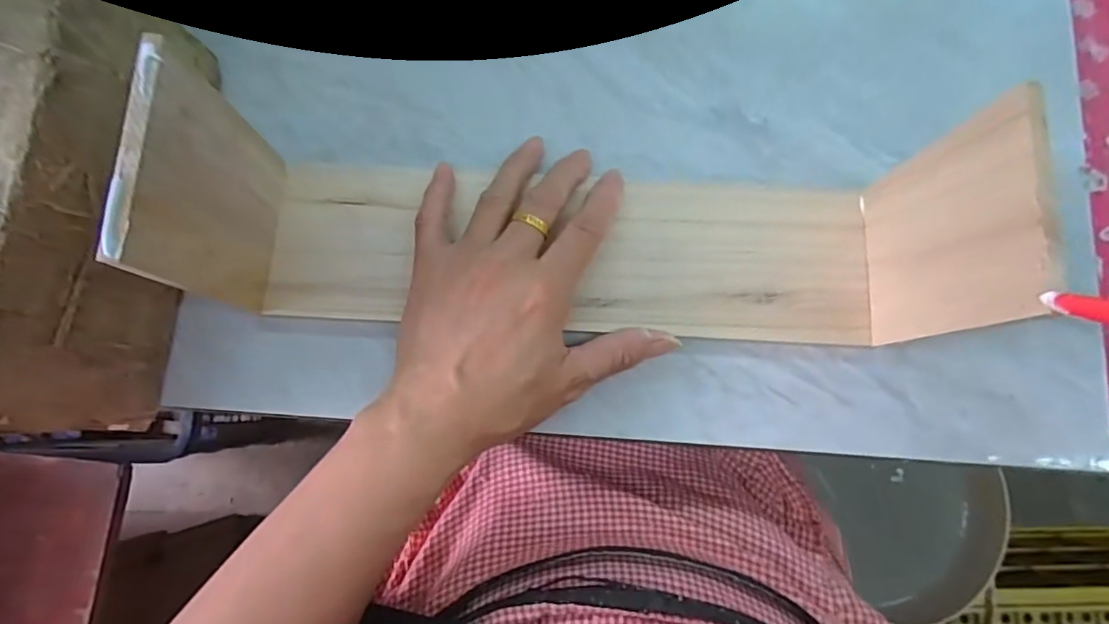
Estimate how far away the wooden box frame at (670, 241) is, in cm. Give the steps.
Opposite edges: (110, 174), (1052, 229)
Physical size ≈ 43.5 cm
Apparent size = √((1052 - 110)² + (229 - 174)²) = 944 px
Focal length ≈ 570 px
Distance from the camera = focal length · physical size / apparent size = 570 · 43.5 / 944 = 26.3 cm
